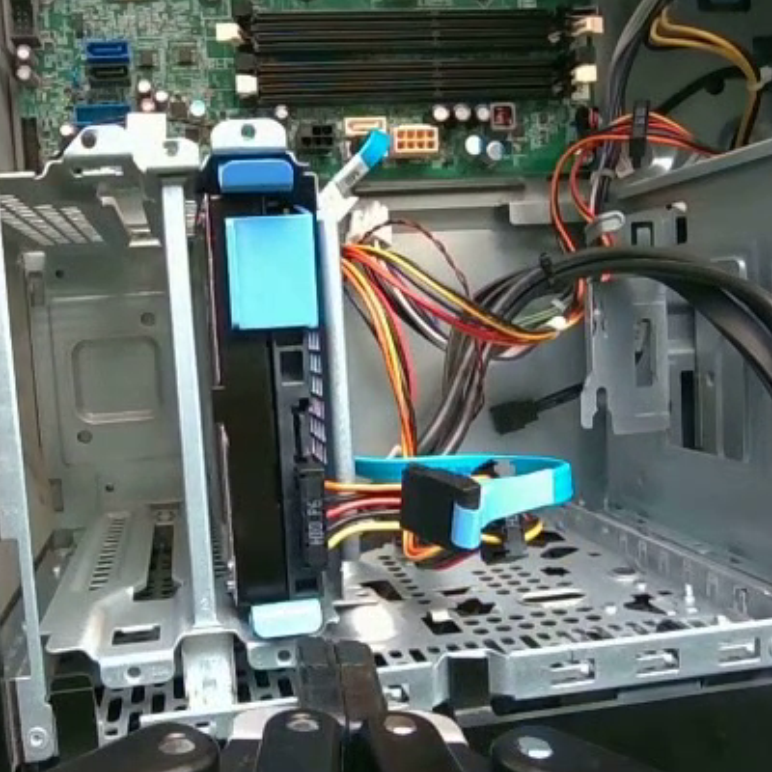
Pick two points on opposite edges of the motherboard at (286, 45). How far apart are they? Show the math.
Real size ~ 23.4 cm
Edges: (8, 45), (585, 45)
Size in the image = 585 - 8 = 577 px
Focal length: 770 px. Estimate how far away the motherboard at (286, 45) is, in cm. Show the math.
Depth = focal length * real size / size in the image = 770 * 23.4 / 577 = 31.2 cm
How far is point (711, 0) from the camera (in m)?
0.342
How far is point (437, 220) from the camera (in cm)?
33.8
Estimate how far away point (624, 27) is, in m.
0.337
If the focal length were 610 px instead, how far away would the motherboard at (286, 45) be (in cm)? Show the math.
Depth = focal length * real size / size in the image = 610 * 23.4 / 577 = 24.7 cm
